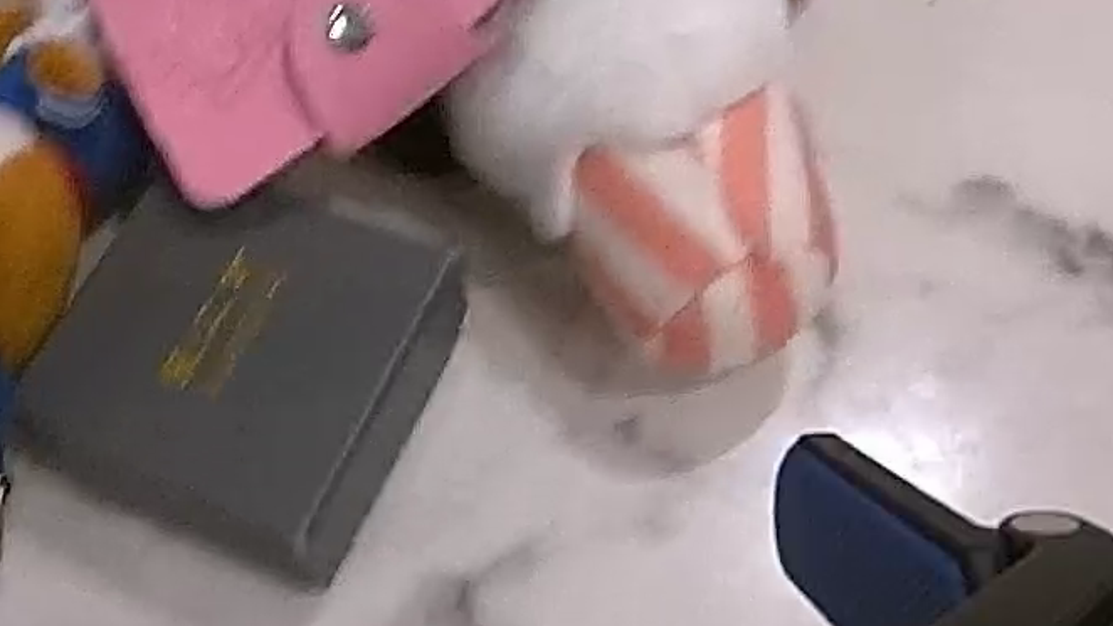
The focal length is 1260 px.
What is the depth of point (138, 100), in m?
0.279
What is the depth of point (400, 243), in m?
0.265
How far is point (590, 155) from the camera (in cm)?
25.0
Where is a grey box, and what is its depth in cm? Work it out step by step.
Pixel: (232, 377)
Edge pixels: (83, 285), (409, 430)
Apparent size = sqrt((409 - 83)**2 + (430 - 285)**2) = 357 px
Real size ~ 7.6 cm
Depth = focal length * real size / apparent size = 1260 * 7.6 / 357 = 26.8 cm
